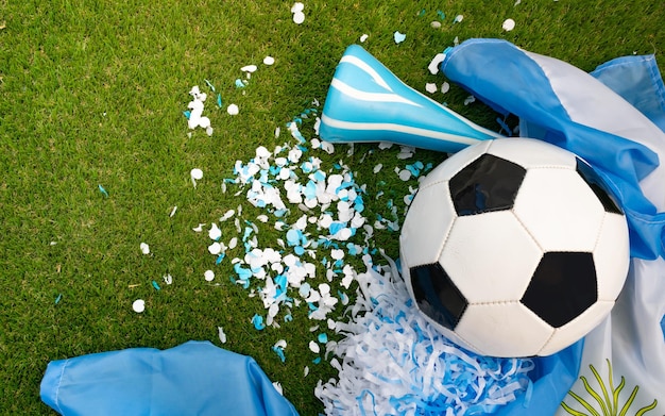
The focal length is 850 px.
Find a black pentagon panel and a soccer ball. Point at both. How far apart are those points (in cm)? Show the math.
Black pentagon panel: pixel (562, 287), depth ~ 76.9 cm
Soccer ball: pixel (514, 247), depth ~ 76.7 cm
Offset across the image ~ 5.7 cm
Depth offset = 76.9 - 76.7 = 0.2 cm
Distance = sqrt(offset across the image**2 + depth offset**2) = sqrt(5.7**2 + 0.2**2) = 5.7 cm
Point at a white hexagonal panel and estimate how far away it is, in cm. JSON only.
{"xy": [490, 256], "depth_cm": 77.0}
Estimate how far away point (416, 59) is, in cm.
100.4
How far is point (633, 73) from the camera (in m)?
0.957
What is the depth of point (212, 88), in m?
0.990
